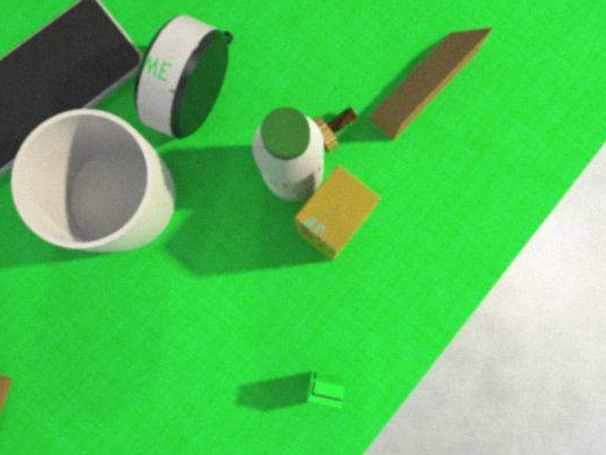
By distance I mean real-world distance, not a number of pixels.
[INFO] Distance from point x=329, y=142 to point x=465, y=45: 126mm
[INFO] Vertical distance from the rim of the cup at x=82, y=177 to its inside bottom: 76mm
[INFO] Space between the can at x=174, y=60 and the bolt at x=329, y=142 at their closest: 76mm
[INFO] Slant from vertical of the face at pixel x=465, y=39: 30°
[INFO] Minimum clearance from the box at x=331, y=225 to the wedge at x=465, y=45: 61mm
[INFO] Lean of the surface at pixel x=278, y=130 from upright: 90°
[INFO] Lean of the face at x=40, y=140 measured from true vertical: 1°
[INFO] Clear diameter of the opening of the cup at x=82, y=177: 86mm
